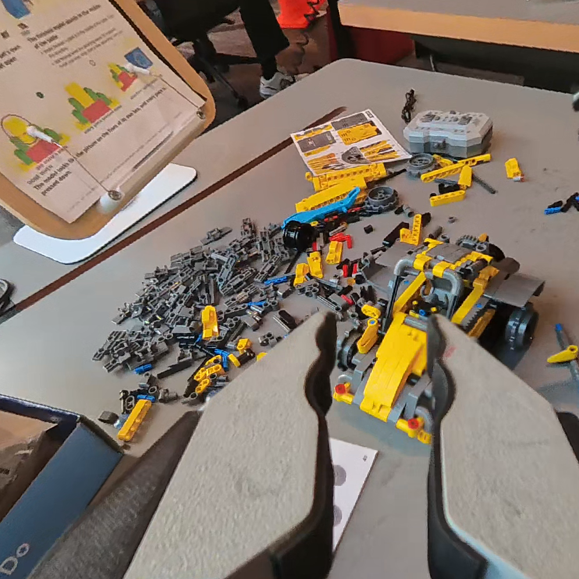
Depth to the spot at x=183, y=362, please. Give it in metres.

About 0.455 m.

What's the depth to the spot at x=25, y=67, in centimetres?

About 59.5 cm.

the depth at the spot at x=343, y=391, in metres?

About 0.342 m.

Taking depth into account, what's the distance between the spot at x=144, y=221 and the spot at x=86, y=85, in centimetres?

About 15.6 cm.

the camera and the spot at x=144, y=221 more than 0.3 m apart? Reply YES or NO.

YES.

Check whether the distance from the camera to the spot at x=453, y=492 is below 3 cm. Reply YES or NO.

NO.

